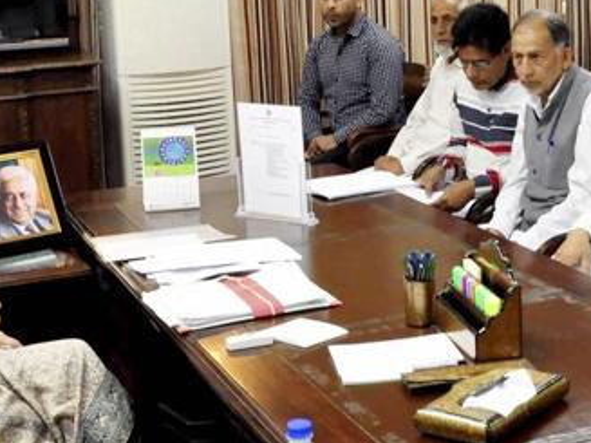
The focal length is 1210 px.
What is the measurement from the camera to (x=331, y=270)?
8.61 feet

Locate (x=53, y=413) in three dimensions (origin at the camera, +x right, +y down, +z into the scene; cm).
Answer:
(-46, 36, 227)

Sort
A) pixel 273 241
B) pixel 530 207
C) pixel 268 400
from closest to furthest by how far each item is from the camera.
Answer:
pixel 268 400 → pixel 273 241 → pixel 530 207

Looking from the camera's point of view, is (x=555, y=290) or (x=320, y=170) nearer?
(x=555, y=290)

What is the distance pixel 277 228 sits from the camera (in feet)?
9.97

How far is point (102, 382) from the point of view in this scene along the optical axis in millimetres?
2374

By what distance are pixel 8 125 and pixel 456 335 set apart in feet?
9.72

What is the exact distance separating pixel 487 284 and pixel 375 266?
1.84 ft

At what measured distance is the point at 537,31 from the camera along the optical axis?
338 centimetres

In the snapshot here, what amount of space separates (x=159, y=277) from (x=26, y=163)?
2.18 ft

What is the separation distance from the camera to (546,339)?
6.90 feet

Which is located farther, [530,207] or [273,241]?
[530,207]

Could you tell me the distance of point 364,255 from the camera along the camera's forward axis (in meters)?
2.73

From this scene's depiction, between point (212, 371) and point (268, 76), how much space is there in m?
3.60

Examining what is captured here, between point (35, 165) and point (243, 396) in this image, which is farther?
point (35, 165)

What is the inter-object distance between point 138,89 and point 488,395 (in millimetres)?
3374

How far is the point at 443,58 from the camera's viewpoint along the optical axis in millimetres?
4361

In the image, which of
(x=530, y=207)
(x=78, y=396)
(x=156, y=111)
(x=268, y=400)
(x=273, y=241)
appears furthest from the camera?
(x=156, y=111)

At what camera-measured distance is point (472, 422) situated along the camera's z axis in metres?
1.69

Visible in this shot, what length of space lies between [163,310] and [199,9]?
2.74 metres

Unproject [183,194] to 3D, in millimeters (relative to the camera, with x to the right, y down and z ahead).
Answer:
(-310, -75, 3343)

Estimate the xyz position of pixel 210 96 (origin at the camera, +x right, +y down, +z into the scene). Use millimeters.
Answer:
(-360, -528, 5105)

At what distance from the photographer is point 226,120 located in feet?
17.1
